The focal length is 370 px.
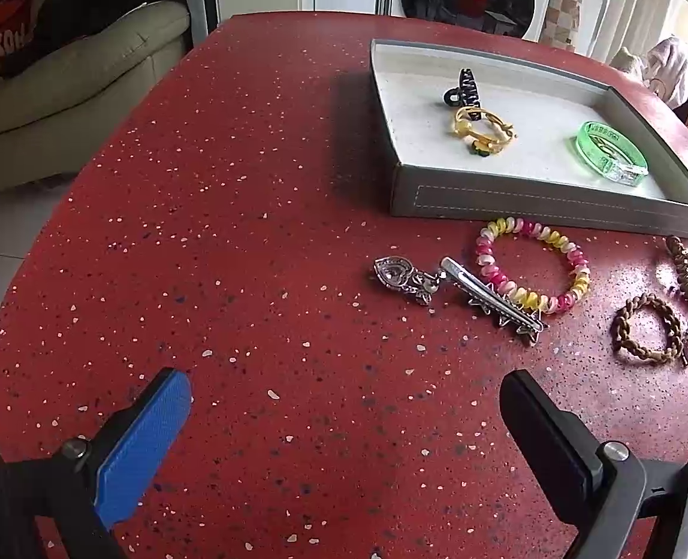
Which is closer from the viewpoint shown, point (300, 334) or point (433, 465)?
point (433, 465)

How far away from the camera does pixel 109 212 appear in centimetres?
20.8

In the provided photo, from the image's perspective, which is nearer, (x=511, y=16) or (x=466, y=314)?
(x=466, y=314)

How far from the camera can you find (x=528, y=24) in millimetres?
997

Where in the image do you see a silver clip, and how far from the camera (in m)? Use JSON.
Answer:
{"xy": [491, 302], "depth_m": 0.167}

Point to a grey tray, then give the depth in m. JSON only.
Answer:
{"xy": [548, 206], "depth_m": 0.195}

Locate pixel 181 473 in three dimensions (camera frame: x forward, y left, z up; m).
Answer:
(0.124, 0.065, -0.079)

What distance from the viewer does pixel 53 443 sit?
122 millimetres

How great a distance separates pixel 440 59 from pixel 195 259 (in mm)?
294

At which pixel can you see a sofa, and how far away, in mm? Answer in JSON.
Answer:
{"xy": [58, 82], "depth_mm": 660}

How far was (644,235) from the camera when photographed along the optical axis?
0.693ft

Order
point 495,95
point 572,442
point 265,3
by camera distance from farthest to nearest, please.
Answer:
point 265,3 > point 495,95 > point 572,442

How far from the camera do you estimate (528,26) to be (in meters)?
1.003

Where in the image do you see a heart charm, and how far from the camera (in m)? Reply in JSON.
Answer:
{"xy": [392, 271], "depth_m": 0.179}

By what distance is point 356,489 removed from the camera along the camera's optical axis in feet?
0.410

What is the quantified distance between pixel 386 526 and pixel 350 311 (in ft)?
0.316

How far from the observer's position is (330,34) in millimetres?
398

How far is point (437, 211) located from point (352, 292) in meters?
0.070

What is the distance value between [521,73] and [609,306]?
269 millimetres

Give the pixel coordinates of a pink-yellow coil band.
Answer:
[533, 271]

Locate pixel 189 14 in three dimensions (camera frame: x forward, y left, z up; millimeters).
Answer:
(871, 491, 834)

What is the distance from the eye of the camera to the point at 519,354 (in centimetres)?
15.9
